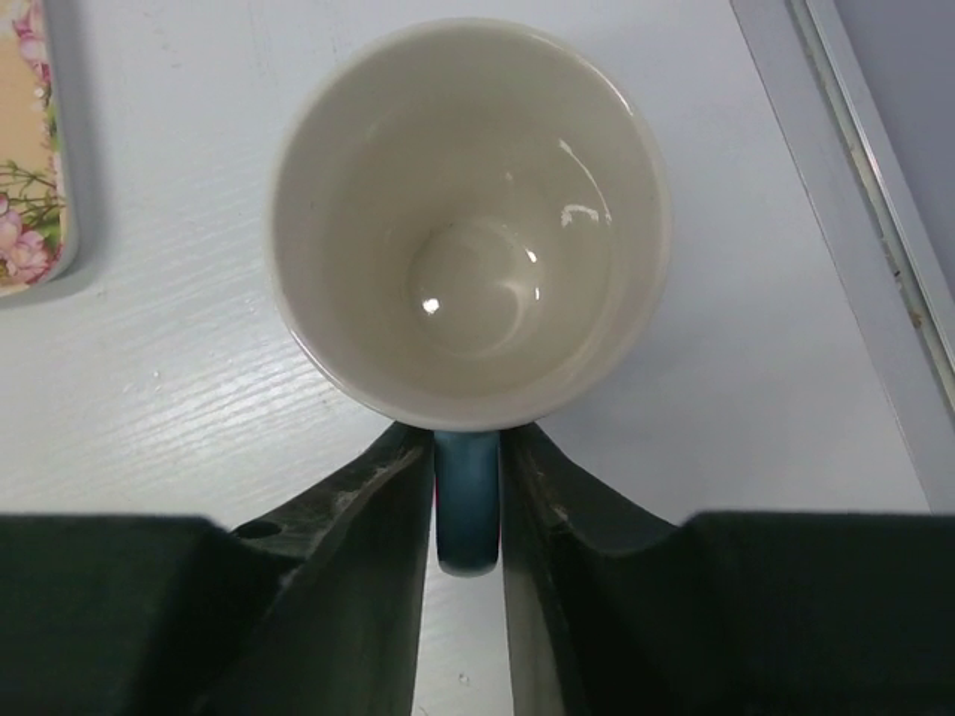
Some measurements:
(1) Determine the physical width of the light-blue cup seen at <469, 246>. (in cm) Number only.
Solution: 7.5
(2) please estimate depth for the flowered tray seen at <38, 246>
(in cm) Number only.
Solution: 21.7
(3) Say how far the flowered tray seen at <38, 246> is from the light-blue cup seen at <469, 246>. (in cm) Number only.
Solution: 17.4
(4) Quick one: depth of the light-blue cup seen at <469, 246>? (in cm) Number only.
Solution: 15.5
